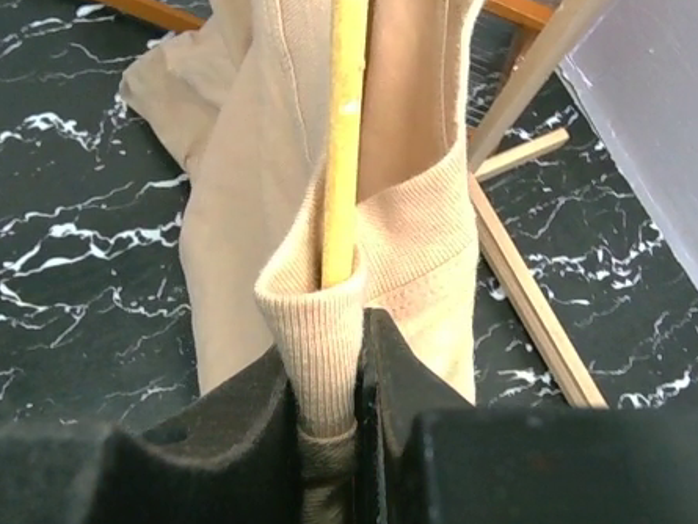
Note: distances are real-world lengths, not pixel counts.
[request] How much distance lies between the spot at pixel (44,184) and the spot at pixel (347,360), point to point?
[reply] ~20.2 inches
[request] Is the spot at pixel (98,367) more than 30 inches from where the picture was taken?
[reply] no
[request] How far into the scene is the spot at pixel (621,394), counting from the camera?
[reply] ~22.0 inches
